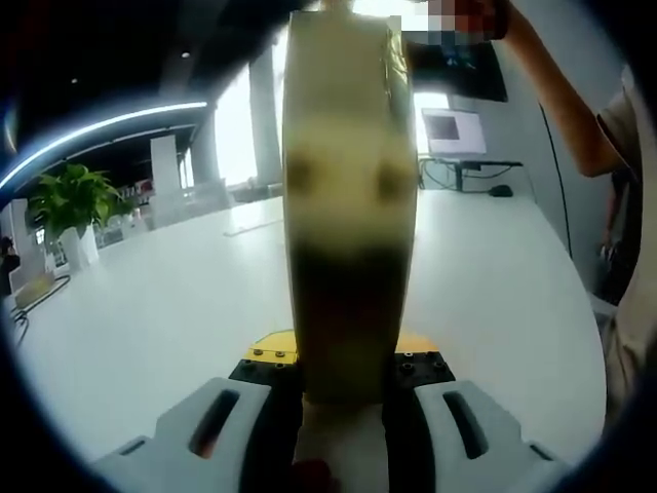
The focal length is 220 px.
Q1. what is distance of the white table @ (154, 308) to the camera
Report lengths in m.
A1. 0.167

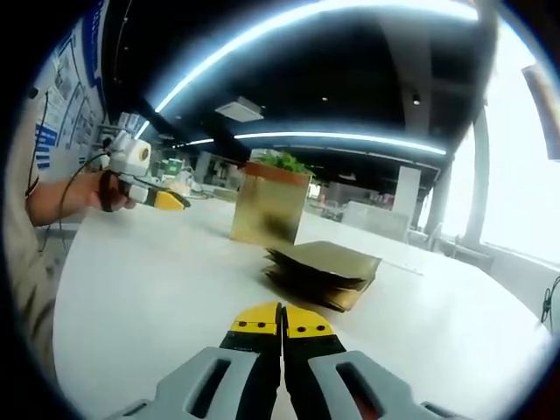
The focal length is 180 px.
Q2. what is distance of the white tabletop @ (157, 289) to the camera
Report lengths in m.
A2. 0.134

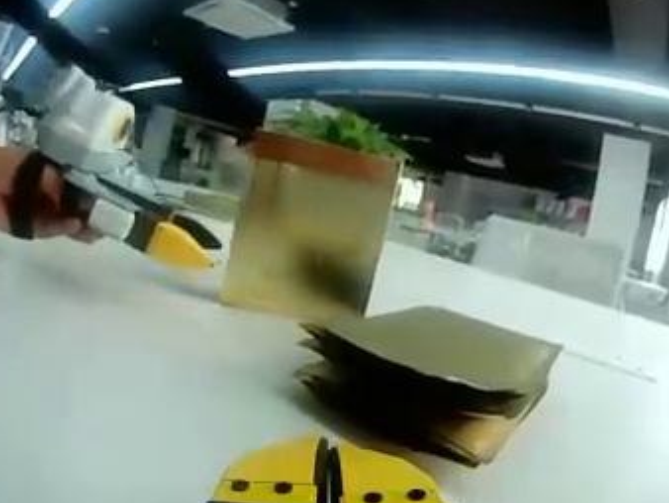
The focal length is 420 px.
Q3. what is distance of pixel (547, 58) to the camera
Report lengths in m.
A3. 3.460

